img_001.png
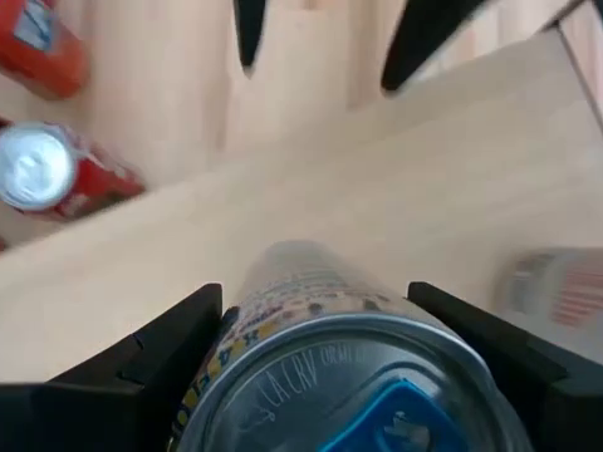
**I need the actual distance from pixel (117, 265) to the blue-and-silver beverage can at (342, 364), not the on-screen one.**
18.6 centimeters

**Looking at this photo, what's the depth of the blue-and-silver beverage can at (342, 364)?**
6.6 centimeters

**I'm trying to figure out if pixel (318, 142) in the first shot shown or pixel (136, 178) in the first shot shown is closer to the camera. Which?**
pixel (318, 142) in the first shot shown

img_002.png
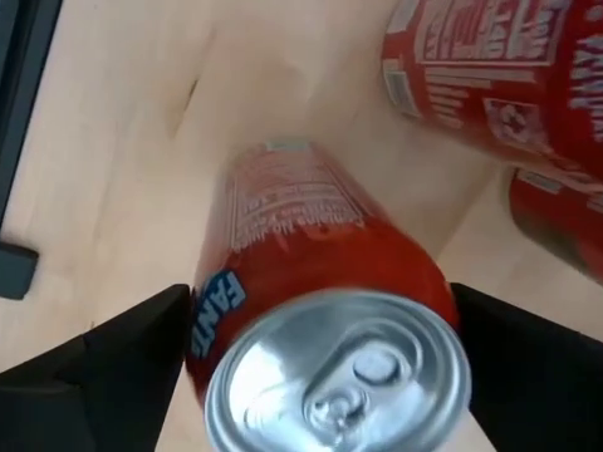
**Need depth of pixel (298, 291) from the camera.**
7.0 centimeters

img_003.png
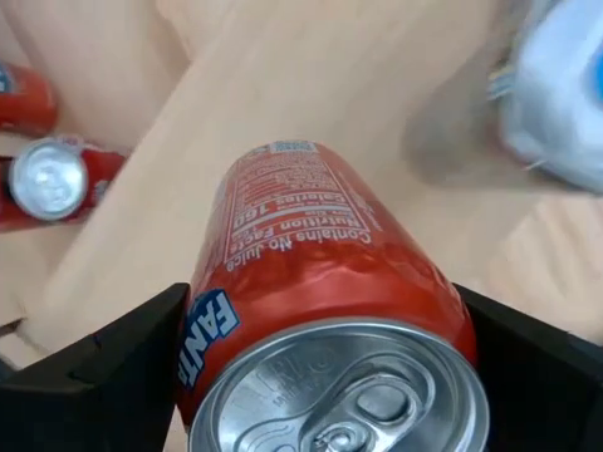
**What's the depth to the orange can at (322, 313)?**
6.8 centimeters

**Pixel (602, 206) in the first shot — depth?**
23.4 centimeters

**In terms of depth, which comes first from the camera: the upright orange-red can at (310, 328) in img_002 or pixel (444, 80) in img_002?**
the upright orange-red can at (310, 328) in img_002

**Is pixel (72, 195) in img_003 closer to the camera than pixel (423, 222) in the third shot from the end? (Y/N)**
N

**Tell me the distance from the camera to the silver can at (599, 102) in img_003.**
8.7 centimeters

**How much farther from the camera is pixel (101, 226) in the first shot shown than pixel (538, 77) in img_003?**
13.0 centimeters

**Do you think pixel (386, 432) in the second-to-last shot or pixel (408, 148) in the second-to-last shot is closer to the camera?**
pixel (386, 432) in the second-to-last shot

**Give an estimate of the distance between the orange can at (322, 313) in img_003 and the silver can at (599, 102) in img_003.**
7.3 centimeters

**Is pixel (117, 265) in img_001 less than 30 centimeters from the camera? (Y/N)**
Y

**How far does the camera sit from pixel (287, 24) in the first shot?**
38.1 centimeters

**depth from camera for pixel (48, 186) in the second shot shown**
17.2 centimeters

